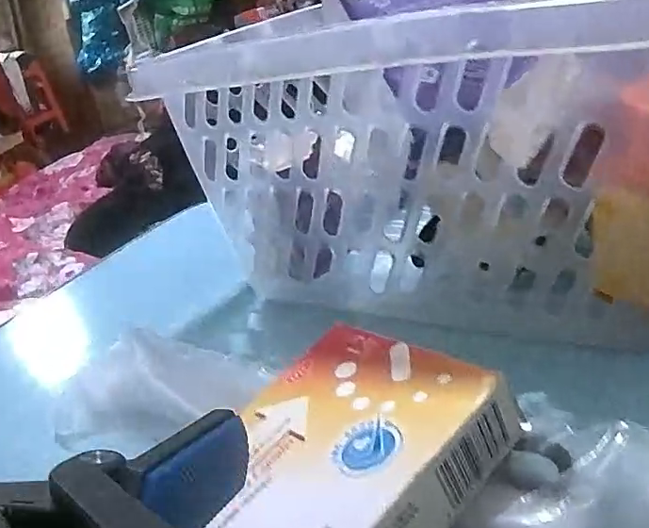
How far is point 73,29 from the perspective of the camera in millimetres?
3230

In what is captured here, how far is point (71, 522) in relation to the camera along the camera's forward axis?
0.279ft

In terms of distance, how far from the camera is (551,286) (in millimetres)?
248

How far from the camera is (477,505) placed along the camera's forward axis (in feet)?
0.58

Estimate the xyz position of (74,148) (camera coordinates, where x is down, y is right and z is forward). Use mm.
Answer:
(-569, -1289, 3409)

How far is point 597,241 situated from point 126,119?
3276 millimetres

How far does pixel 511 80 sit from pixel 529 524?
130mm

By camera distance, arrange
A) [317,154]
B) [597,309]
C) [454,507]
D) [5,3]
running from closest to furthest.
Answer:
[454,507]
[597,309]
[317,154]
[5,3]

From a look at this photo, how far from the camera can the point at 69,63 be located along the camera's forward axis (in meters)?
3.34

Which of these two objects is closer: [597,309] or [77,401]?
[597,309]

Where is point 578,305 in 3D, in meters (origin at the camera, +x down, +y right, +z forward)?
(0.015, 0.091, 0.243)

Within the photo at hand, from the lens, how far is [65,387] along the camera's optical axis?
1.092 ft

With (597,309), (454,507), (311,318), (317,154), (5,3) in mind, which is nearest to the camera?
(454,507)

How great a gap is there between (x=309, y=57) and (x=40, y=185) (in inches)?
80.80

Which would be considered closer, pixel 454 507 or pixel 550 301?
pixel 454 507

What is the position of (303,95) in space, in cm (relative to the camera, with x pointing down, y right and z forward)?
(-6.2, -0.9, 25.9)

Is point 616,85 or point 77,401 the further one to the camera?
point 77,401

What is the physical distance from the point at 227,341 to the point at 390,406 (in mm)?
159

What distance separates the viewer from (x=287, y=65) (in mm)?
242

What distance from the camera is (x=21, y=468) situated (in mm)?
285

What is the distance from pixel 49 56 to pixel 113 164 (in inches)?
78.81

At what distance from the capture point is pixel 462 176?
0.799ft

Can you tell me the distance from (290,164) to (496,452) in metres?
0.15
